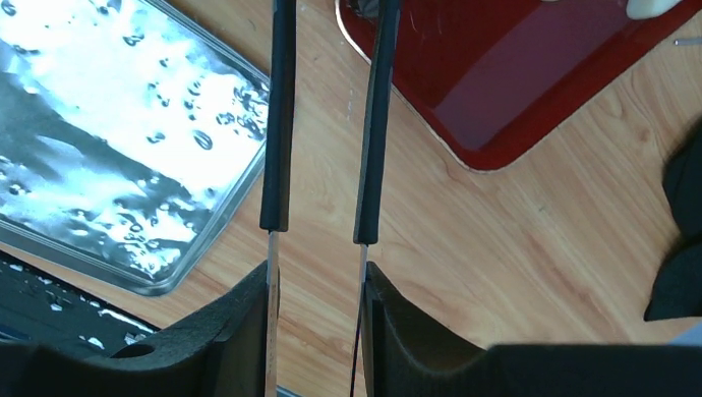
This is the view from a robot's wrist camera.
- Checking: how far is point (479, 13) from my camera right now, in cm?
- 26.6 cm
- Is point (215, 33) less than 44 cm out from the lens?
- yes
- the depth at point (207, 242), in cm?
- 30.8 cm
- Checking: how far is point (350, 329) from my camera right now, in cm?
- 38.2 cm
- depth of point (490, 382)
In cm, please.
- 3.4 cm
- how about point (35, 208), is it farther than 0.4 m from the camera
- no
